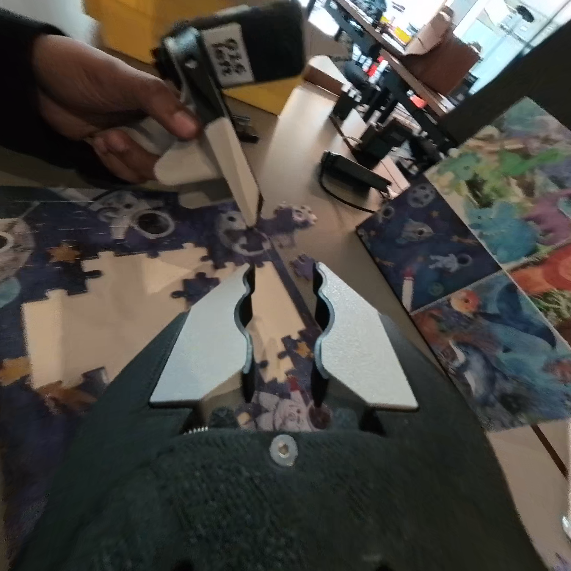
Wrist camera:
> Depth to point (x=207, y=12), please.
29.7 centimetres.
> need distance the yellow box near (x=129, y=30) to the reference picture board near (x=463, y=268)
50.5 centimetres.
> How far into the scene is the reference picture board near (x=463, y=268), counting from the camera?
28.5 centimetres.
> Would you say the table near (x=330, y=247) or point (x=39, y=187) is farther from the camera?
The table near (x=330, y=247).
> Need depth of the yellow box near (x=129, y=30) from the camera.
30.0 centimetres.
